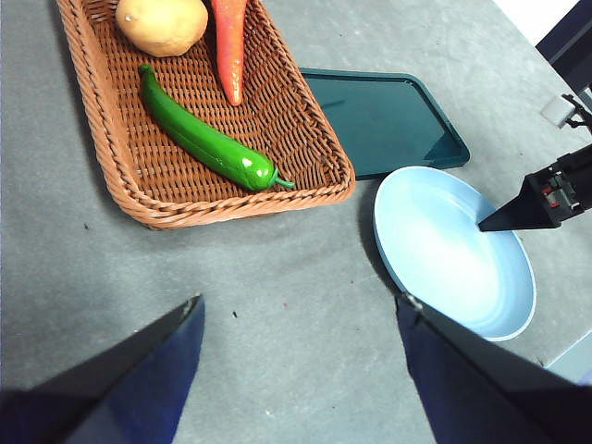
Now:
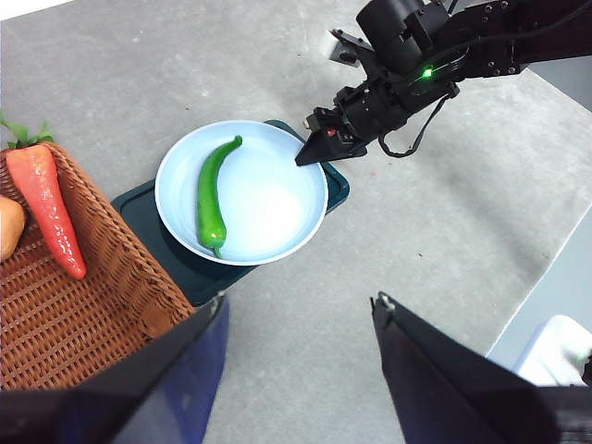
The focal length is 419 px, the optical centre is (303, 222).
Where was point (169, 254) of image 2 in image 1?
hidden
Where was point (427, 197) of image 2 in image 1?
hidden
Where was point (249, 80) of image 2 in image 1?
[395, 41]
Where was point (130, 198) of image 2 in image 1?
hidden
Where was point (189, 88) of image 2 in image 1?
[345, 22]
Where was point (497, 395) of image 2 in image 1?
on the gripper
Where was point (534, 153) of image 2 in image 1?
out of view
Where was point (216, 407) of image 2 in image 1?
[326, 270]
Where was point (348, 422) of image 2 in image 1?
hidden
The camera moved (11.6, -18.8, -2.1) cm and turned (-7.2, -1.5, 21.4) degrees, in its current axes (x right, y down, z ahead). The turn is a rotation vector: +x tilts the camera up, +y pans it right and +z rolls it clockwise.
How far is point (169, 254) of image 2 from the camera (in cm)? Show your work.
Match in image 1: hidden, so can't triangulate
Depth by eye ~ 46.1 cm
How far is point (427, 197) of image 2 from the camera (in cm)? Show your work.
Match in image 1: hidden, so can't triangulate
Depth by eye ~ 59.0 cm
